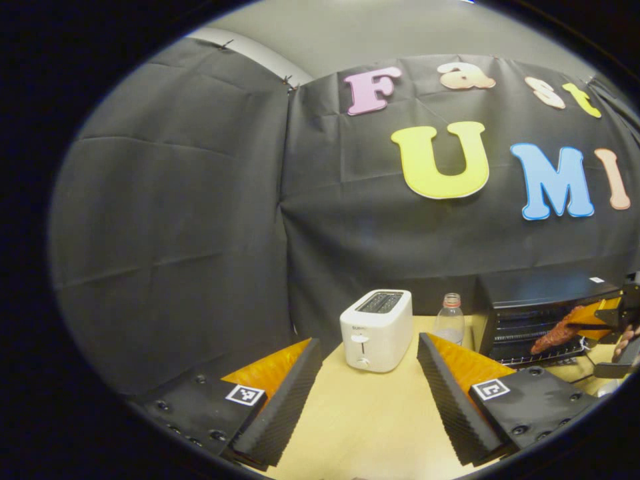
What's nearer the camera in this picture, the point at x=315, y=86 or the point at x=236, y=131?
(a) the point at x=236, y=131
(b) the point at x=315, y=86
(a) the point at x=236, y=131
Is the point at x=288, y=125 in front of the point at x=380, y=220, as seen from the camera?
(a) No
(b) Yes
(a) No
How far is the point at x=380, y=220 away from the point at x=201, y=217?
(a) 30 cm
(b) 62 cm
(b) 62 cm
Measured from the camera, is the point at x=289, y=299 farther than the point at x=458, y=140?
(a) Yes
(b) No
(a) Yes
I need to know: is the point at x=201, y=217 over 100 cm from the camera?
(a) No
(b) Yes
(a) No
